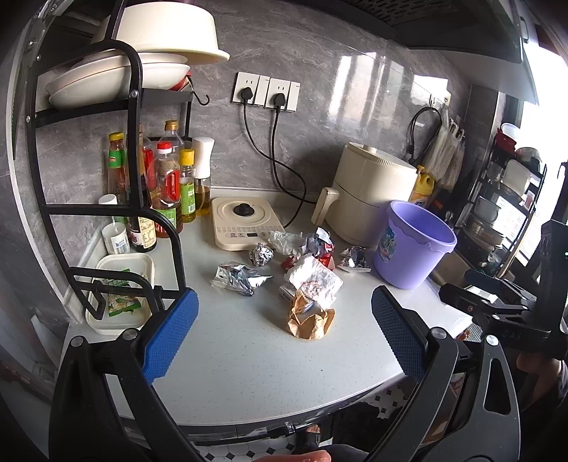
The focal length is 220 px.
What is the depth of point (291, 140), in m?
0.608
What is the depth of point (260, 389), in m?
0.241
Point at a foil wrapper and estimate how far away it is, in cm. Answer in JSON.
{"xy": [238, 276], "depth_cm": 36.9}
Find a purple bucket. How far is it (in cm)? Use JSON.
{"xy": [412, 245], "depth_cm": 39.9}
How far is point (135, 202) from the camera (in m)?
0.186
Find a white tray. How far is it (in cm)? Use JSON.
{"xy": [128, 321], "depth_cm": 25.1}
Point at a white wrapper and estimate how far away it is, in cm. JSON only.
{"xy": [314, 281], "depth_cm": 39.6}
